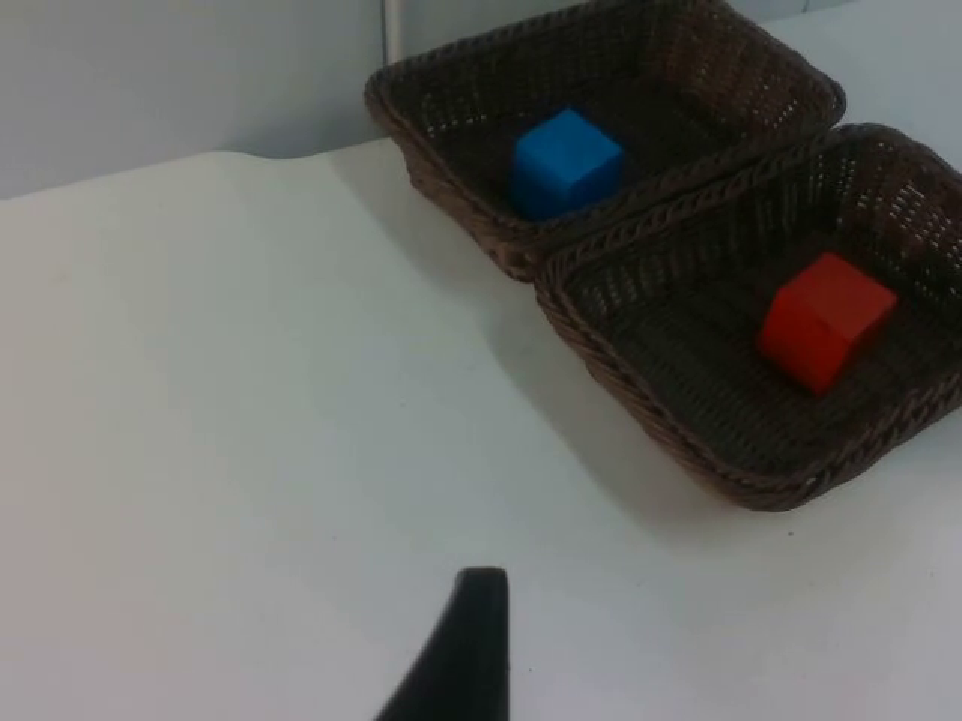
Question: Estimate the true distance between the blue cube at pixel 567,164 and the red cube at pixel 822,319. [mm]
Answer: 180mm

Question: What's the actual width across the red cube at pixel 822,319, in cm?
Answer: 6.9cm

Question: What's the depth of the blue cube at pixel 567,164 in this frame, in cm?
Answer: 57.1cm

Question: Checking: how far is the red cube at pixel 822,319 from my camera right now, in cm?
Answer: 50.2cm

